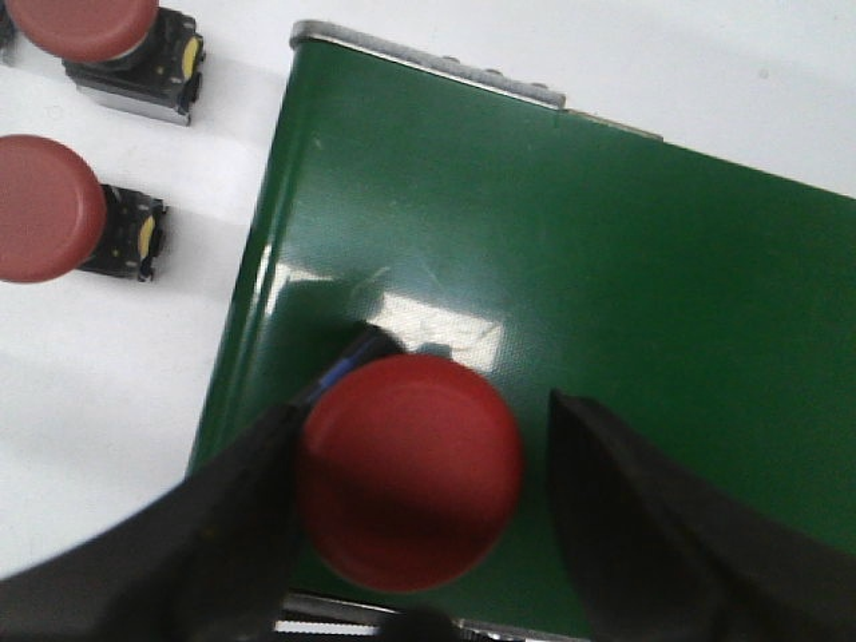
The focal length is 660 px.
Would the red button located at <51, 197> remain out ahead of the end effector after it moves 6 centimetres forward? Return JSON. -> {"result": true}
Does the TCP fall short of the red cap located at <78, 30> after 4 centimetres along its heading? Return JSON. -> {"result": true}
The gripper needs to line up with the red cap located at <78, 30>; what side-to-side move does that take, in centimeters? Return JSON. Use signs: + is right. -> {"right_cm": -9.0}
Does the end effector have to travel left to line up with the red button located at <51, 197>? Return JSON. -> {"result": true}
